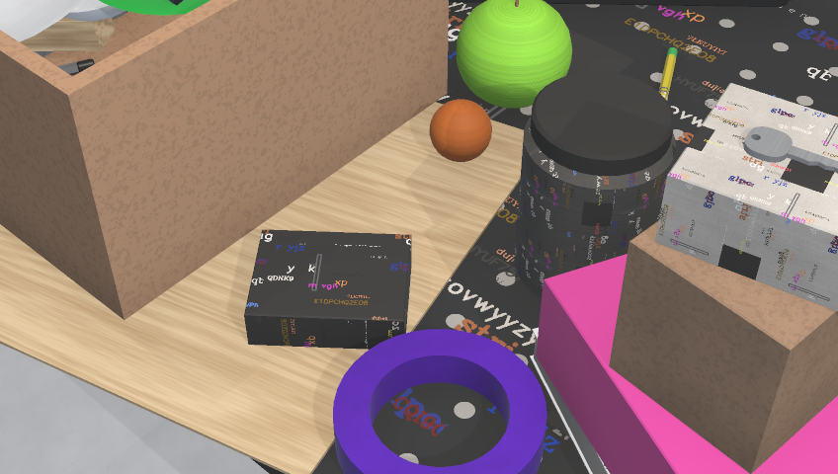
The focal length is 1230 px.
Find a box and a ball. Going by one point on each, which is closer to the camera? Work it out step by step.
Box: at (328, 289), depth ≈ 72.2 cm
Ball: at (460, 130), depth ≈ 81.6 cm
Compare the depths: 72.2 < 81.6
Closer to the camera: box
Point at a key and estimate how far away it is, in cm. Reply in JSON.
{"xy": [782, 148], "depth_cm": 51.8}
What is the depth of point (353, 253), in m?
0.744
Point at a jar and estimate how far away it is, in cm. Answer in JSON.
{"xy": [590, 172], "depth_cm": 66.9}
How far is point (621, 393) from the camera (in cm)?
59.1
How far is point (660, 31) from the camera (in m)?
0.965
